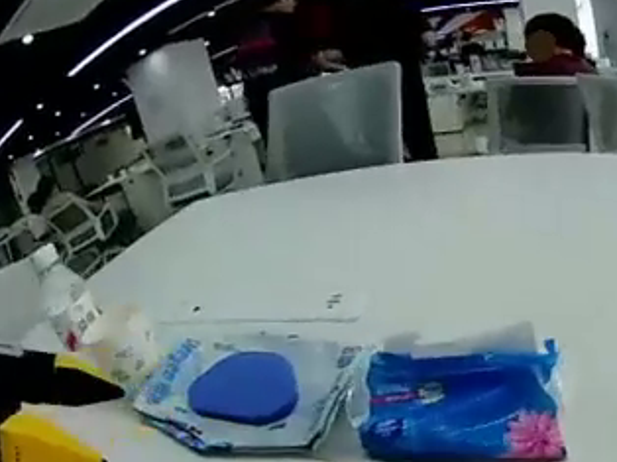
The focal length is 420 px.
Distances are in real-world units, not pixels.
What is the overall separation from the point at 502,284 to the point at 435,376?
0.636ft

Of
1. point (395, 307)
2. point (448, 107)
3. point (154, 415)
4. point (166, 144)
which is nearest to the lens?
point (154, 415)

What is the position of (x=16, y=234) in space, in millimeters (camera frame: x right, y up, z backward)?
(-4265, 232, -4995)

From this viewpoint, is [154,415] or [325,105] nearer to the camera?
[154,415]

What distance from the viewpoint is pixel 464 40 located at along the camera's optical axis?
524.0 centimetres

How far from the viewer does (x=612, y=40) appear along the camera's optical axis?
3.881 metres

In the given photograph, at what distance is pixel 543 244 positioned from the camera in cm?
44.6

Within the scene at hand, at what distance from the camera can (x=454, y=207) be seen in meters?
0.621

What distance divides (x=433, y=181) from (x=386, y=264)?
33.3 cm

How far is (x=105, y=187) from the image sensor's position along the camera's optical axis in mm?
4209

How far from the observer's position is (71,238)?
360.7cm

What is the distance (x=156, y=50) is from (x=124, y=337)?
19.913ft

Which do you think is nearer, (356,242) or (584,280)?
(584,280)

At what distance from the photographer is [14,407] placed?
185mm

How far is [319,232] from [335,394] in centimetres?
39.7

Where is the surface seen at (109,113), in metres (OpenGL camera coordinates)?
(-2.945, 1.877, -5.503)

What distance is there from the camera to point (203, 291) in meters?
0.592

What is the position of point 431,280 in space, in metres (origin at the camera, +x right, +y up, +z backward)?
(0.134, -0.052, -0.439)

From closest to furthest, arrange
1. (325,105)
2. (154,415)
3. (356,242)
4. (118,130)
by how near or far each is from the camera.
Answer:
1. (154,415)
2. (356,242)
3. (325,105)
4. (118,130)

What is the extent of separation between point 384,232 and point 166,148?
3.171m

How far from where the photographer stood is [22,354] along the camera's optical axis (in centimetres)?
20.4

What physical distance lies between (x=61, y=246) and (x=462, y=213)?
13.589ft

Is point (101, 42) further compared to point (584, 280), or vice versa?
point (101, 42)
